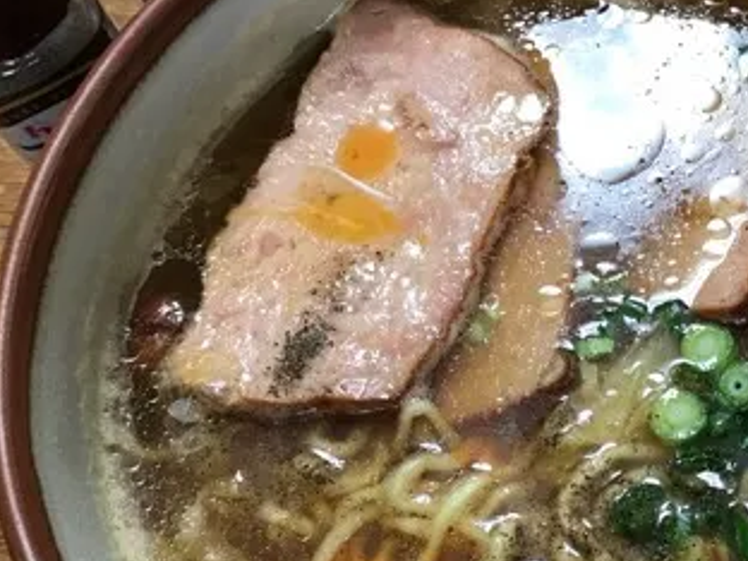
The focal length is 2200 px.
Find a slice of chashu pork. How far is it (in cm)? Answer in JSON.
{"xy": [365, 219], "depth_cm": 37.8}
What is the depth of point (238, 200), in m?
0.383
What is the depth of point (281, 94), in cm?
39.1
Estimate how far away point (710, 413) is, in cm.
36.2
